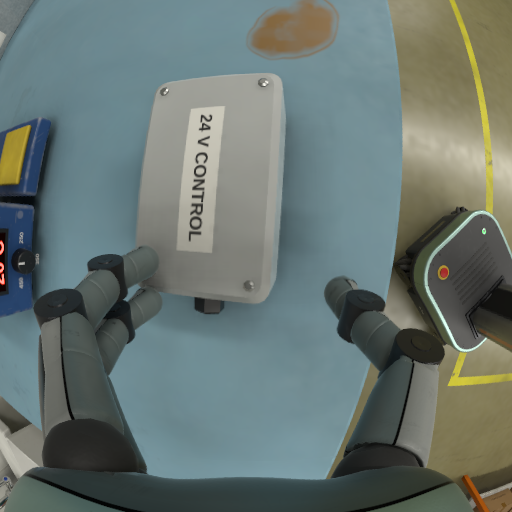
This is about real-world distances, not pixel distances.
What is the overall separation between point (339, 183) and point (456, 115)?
1.301 m

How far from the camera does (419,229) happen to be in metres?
0.945

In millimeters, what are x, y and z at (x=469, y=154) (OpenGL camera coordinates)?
(1002, 476, -873)

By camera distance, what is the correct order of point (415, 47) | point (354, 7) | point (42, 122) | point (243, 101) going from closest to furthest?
point (243, 101), point (354, 7), point (42, 122), point (415, 47)

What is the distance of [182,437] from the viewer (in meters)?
0.206

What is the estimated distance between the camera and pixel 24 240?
19.5cm

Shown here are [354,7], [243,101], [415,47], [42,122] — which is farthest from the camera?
[415,47]

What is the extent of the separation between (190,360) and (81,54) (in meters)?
0.367

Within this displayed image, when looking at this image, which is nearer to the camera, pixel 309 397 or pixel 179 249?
pixel 179 249

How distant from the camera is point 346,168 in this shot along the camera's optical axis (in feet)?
0.558

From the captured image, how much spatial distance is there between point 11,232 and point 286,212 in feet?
0.860

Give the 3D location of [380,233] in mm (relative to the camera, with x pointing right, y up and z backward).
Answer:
(88, 16, -170)

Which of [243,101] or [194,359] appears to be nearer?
[243,101]

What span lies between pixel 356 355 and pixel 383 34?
0.276 metres

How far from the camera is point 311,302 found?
0.180 m

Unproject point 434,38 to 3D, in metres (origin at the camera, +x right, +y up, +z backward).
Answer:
(0.976, 1.190, -0.830)

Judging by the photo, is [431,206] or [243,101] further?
[431,206]

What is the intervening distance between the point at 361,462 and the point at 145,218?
143 millimetres

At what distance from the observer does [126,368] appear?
0.209m

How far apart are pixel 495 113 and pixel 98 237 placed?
1703 mm

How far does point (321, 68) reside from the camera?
0.545 feet

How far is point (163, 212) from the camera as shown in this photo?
0.134 metres

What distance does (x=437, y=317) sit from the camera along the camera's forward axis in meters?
0.737
